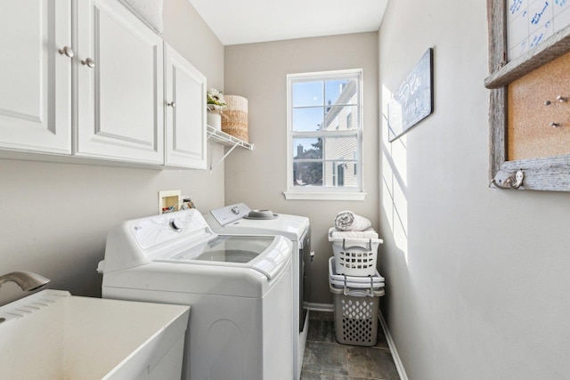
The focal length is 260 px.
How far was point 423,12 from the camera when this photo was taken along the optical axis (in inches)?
54.9

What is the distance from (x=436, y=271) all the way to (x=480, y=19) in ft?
3.38

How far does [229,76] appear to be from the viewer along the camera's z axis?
9.48 feet

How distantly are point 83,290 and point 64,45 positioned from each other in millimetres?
1066

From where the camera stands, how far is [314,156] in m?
2.83

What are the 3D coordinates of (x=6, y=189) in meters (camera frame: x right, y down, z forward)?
(-1.02, 0.00, 0.96)

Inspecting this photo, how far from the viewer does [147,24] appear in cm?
119

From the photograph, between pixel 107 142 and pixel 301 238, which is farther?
pixel 301 238

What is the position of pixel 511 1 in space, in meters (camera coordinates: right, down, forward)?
(0.61, -0.51, 0.71)

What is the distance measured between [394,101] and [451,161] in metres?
1.08

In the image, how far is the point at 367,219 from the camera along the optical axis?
8.46ft

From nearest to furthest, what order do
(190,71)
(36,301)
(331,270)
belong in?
(36,301)
(190,71)
(331,270)

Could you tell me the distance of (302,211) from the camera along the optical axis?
8.99 feet

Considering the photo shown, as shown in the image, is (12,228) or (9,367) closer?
(9,367)

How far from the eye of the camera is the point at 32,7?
712mm

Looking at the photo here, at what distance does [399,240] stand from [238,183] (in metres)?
1.71

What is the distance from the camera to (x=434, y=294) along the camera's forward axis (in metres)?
1.27

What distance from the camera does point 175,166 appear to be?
1.48 m

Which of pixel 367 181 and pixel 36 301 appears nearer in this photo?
pixel 36 301

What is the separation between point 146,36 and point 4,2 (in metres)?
0.58

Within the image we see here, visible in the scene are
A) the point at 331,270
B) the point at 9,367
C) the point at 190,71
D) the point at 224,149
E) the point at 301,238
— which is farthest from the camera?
the point at 224,149

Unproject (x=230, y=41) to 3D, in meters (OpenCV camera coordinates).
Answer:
(-0.58, -1.59, 2.80)

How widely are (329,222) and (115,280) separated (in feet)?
6.62
